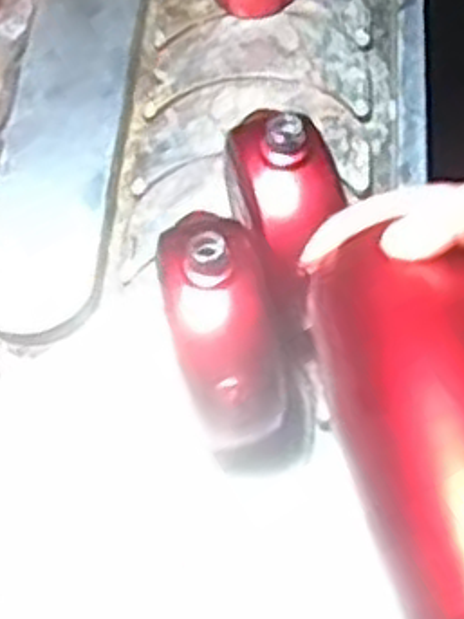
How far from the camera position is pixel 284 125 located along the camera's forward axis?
653 mm

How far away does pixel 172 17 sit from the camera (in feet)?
3.01

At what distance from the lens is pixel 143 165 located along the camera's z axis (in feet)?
2.74

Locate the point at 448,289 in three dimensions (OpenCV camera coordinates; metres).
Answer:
(0.081, -0.007, 0.409)

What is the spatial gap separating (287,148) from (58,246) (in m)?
0.22

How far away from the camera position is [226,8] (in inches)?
36.08

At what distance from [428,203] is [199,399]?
24.7 cm

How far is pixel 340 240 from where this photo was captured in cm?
43.8

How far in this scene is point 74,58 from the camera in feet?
2.94

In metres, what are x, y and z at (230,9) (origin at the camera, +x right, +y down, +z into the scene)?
(-0.001, -0.246, 0.915)

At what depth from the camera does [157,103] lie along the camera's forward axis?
2.850 ft

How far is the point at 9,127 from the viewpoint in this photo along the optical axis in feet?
2.84

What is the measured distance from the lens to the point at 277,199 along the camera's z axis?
26.94 inches

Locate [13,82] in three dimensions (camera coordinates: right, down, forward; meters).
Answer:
(-0.173, -0.181, 0.893)
